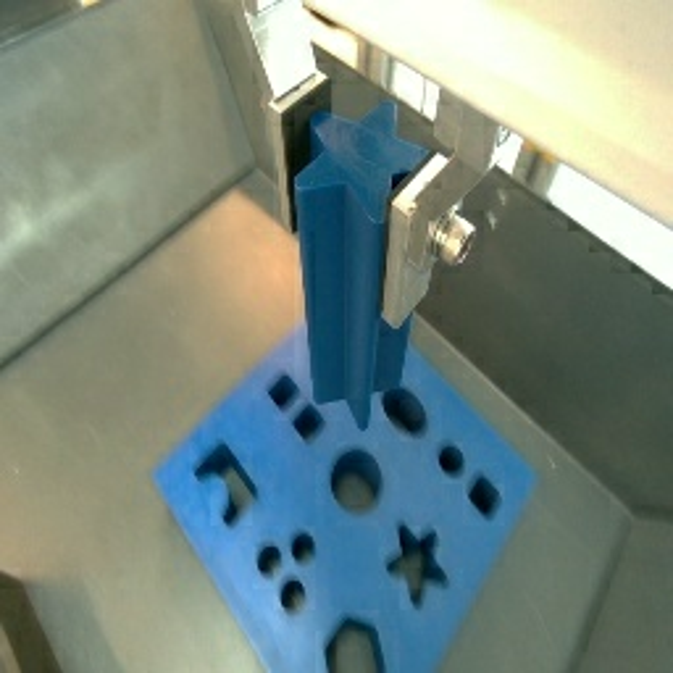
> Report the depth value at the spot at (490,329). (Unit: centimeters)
Around 40.7 centimeters.
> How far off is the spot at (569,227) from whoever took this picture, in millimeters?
Depth: 305 millimeters.
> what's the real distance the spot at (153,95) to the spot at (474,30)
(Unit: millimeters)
489 millimeters or so.
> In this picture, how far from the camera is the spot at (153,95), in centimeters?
Depth: 47.3 centimeters.
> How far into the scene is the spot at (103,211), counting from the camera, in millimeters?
The spot at (103,211) sits about 465 millimeters away.
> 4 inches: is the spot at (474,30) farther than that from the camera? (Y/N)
N
